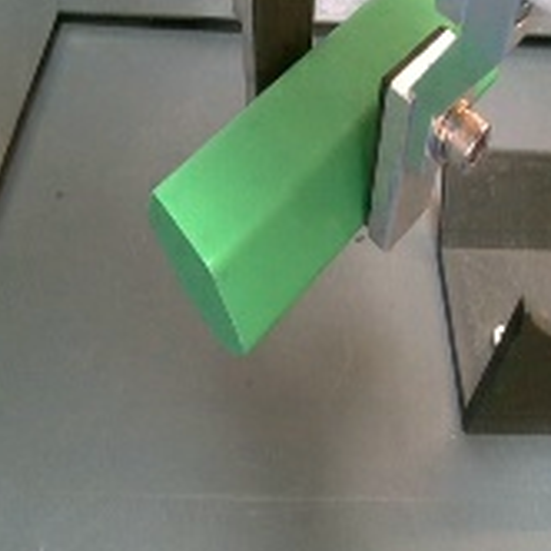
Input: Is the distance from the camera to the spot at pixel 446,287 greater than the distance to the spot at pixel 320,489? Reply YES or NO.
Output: YES.
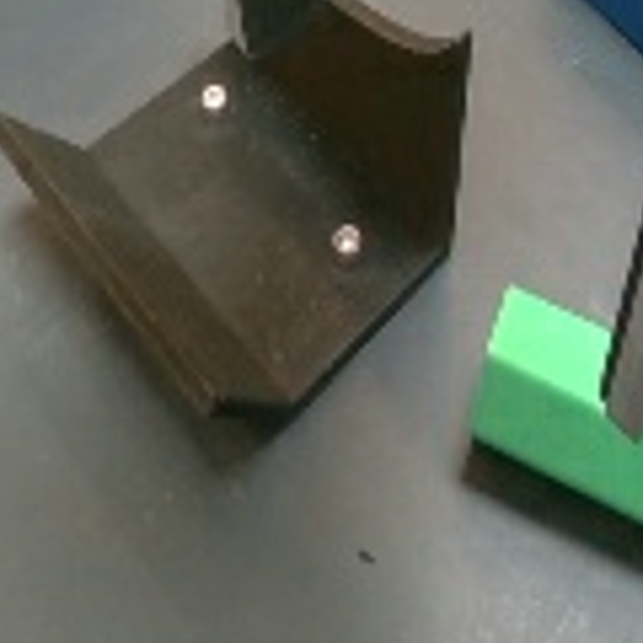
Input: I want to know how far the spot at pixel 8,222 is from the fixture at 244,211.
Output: 0.087 meters.
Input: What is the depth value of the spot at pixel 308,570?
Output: 0.249 meters.
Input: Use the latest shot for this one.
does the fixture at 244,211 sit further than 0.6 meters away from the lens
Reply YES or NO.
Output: NO.
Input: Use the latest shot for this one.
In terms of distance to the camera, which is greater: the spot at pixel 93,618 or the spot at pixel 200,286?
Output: The spot at pixel 200,286.
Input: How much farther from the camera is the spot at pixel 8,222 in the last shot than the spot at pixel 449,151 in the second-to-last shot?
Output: 0.198 meters.
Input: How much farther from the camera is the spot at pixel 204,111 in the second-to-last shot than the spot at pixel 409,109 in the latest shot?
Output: 0.061 meters.
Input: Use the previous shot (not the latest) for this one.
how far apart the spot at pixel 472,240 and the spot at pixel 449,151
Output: 0.169 meters.
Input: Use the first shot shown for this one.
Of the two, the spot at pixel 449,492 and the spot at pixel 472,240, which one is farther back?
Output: The spot at pixel 472,240.
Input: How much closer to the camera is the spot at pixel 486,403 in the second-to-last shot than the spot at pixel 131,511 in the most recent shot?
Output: 0.044 meters.
